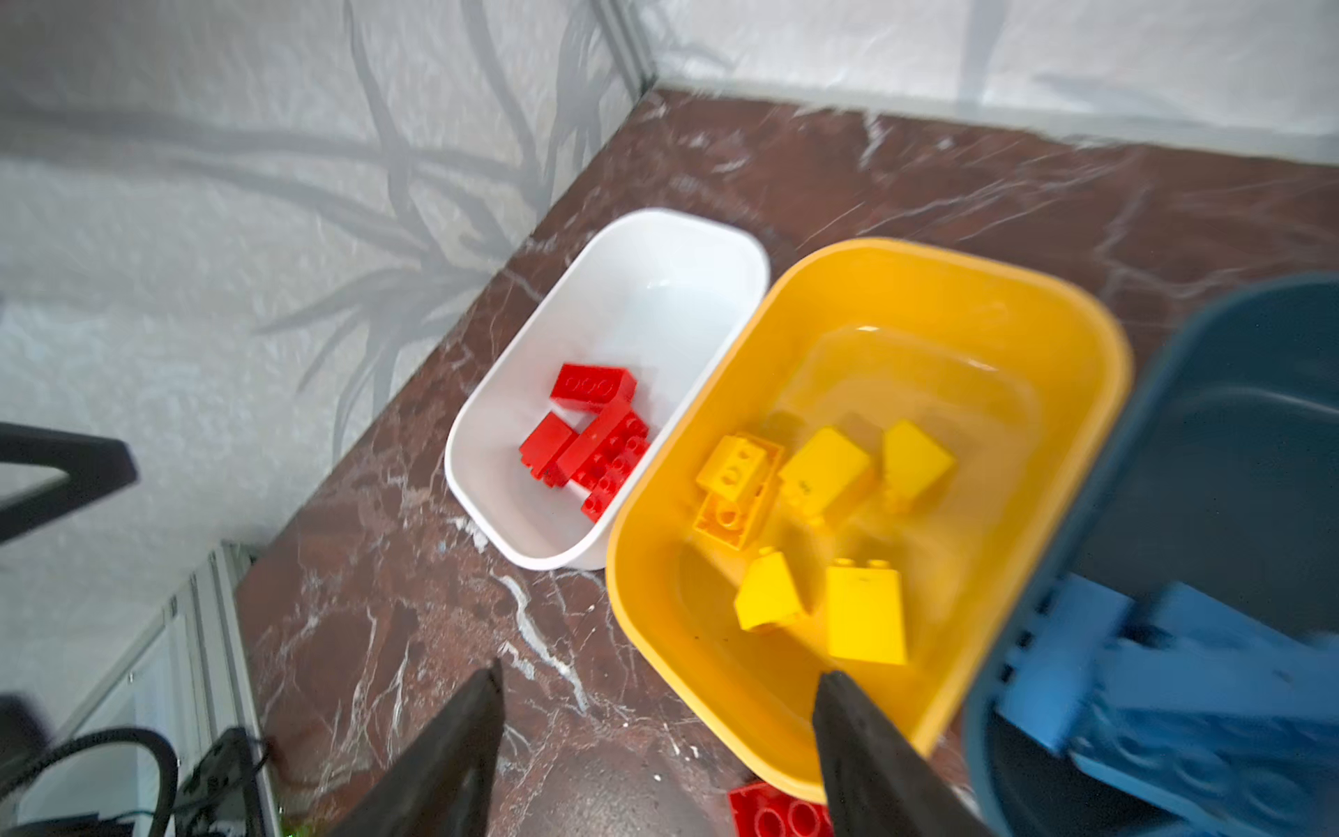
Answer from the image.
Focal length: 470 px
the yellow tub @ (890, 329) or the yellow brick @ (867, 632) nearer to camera The yellow brick
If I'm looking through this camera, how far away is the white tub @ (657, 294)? 40.9 cm
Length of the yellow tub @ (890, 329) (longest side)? 24.5 cm
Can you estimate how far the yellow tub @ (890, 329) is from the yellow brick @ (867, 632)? 17.7 cm
